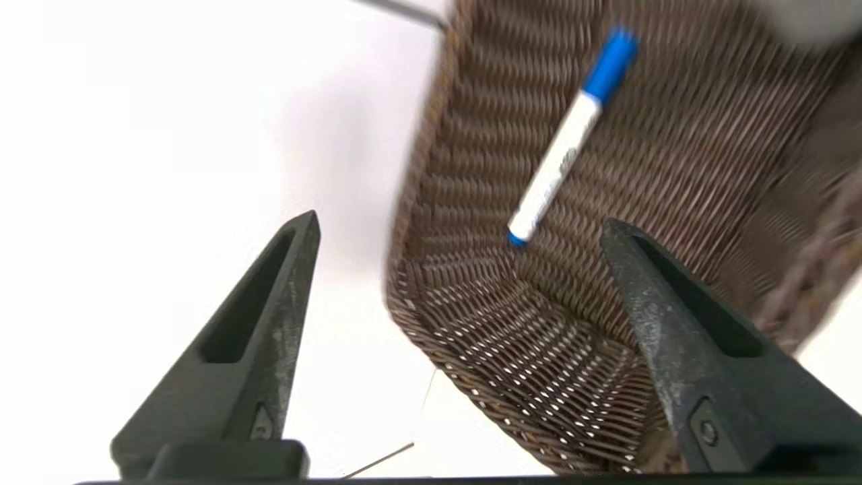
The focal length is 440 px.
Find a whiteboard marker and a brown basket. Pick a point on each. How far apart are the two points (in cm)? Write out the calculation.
Whiteboard marker: at (621, 48), depth ~ 25.0 cm
Brown basket: at (719, 159), depth ~ 22.9 cm
Offset across the image ~ 8.1 cm
Depth offset = 25.0 - 22.9 = 2.1 cm
Total distance = sqrt(offset across the image**2 + depth offset**2) = sqrt(8.1**2 + 2.1**2) = 8.4 cm
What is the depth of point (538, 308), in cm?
30.3
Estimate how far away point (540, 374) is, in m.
0.255
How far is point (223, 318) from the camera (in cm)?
8.4
